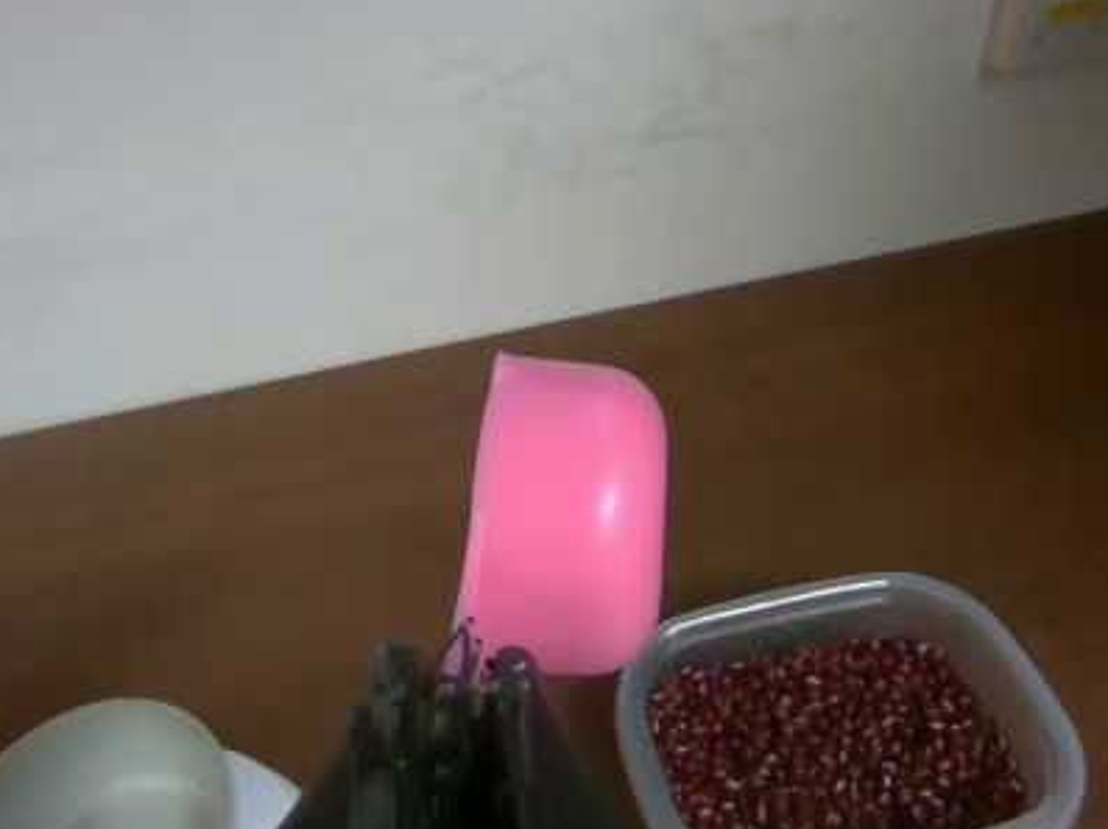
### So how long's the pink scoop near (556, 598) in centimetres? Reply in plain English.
From one end to the other, the pink scoop near (556, 598) is roughly 4 centimetres.

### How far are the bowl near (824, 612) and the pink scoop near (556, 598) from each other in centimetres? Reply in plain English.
Between the bowl near (824, 612) and the pink scoop near (556, 598), the distance is 33 centimetres.

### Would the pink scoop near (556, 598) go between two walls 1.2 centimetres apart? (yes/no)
no

